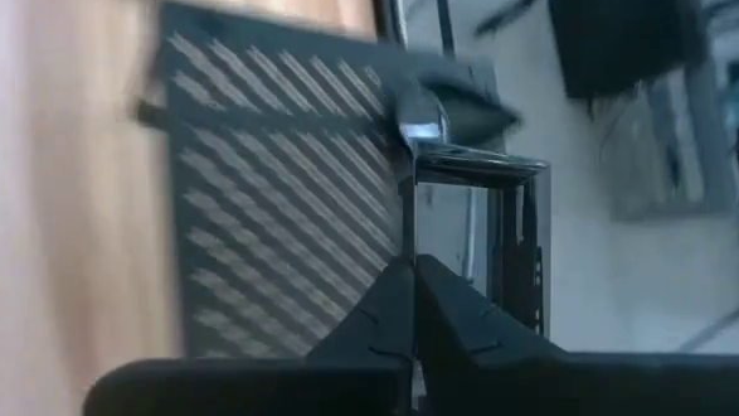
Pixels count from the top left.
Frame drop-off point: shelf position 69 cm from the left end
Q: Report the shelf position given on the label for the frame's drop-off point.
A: The frame should go at the 69 cm position from the left end of the shelf.
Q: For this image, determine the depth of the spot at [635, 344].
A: Roughly 234.7 centimetres.
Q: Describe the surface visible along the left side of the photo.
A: It is a light brown, wood-like surface.
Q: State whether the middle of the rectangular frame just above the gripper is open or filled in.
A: Open
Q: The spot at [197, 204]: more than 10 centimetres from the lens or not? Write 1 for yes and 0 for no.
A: 1
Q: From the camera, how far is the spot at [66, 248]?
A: Looks like 24.9 centimetres.
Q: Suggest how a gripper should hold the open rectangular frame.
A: Grip one edge gently.
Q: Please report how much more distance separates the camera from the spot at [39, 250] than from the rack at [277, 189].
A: Looks like 5.5 centimetres.
